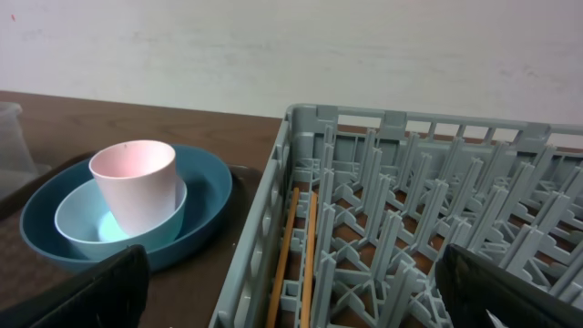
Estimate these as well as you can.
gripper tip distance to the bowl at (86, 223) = 29.8 centimetres
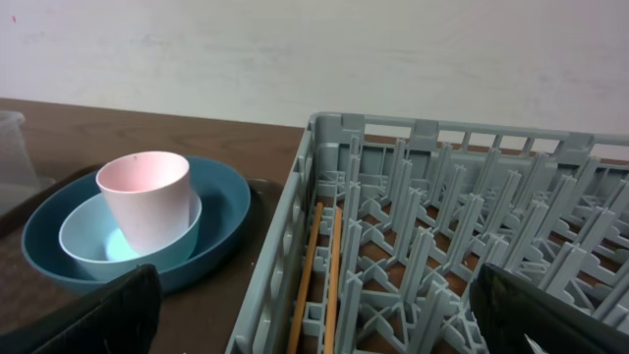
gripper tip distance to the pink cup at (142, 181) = 27.7 centimetres
